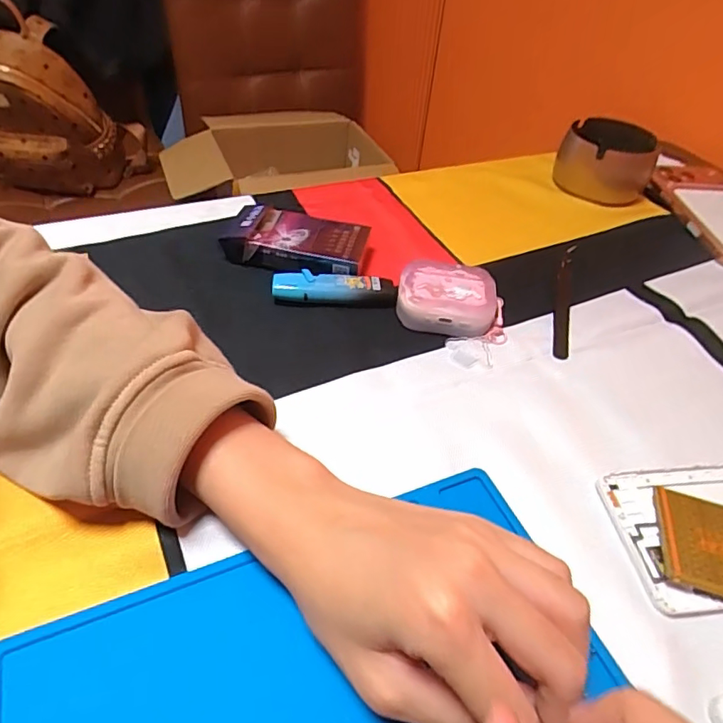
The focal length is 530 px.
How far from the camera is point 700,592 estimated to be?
0.242 meters

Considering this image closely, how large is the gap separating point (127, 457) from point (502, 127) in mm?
1482

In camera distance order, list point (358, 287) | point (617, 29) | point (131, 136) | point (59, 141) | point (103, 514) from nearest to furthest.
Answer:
point (103, 514)
point (358, 287)
point (59, 141)
point (131, 136)
point (617, 29)

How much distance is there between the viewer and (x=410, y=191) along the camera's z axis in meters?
0.494

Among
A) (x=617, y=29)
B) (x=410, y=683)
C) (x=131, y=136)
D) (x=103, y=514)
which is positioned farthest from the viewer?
(x=617, y=29)

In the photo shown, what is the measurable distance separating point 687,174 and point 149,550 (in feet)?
1.899

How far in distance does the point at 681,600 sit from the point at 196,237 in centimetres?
38.8

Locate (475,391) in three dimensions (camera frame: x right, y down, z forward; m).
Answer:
(0.069, 0.018, 0.324)

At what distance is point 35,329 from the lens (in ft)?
0.840

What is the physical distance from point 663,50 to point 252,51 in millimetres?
1047

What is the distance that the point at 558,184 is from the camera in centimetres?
51.8

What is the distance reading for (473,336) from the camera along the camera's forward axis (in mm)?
353

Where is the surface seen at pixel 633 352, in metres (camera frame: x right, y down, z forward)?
(0.184, -0.006, 0.361)

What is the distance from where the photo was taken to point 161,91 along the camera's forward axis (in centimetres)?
125.5

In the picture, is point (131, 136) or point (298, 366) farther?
point (131, 136)

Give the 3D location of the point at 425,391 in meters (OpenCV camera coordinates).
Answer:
(0.038, 0.018, 0.323)

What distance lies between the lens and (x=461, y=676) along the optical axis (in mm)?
161

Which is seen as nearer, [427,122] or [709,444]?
[709,444]

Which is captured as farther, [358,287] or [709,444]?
[358,287]

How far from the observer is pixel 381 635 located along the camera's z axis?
175mm

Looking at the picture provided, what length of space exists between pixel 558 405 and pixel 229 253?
0.255 metres

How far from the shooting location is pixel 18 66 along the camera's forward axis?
33.26 inches

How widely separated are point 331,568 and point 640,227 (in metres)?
0.429
